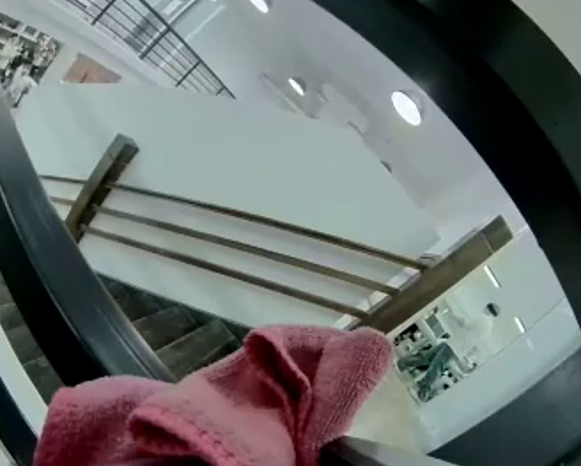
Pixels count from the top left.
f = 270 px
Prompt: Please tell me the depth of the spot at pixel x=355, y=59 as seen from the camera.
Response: 4.88 m

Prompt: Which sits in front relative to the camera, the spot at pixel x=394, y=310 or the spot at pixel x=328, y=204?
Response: the spot at pixel x=394, y=310

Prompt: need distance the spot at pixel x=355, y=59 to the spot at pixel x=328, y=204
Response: 4.80 m

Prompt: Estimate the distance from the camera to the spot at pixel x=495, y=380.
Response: 1.90 m

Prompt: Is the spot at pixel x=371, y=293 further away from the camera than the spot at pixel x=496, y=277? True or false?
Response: false

